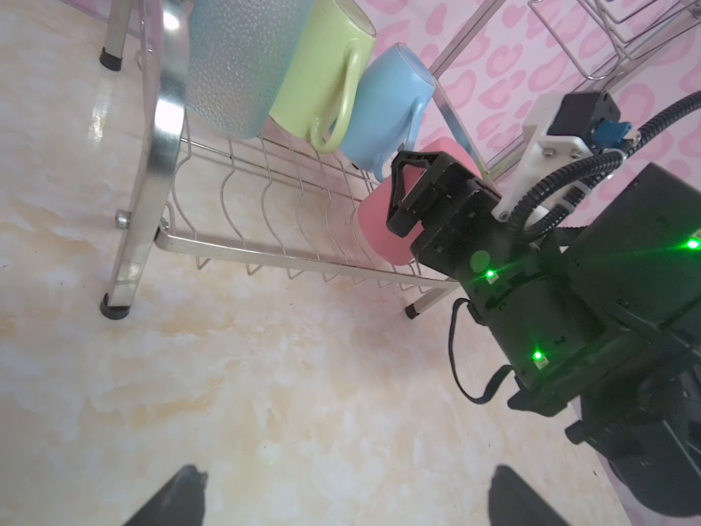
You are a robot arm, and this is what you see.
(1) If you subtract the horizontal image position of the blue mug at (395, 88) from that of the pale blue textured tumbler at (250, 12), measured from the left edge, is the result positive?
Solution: No
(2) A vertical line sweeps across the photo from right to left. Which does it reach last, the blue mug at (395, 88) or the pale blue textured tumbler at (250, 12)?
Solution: The pale blue textured tumbler
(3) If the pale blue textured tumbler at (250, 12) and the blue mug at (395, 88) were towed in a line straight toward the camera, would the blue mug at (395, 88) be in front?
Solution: No
